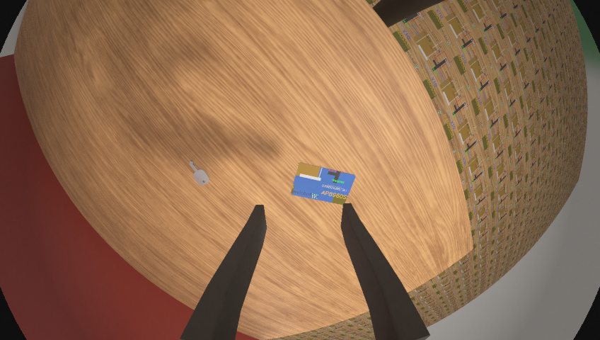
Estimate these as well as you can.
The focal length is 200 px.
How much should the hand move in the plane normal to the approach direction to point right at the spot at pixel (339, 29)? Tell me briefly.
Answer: I'd say 5 cm to the right and 17 cm up.
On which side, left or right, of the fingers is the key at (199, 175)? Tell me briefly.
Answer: Confirmed: left.
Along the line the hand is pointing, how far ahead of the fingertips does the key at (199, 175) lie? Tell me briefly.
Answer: Around 13 cm to go.
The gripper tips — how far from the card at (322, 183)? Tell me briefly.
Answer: The gap is 14 cm.
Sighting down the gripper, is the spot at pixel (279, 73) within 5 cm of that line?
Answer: no
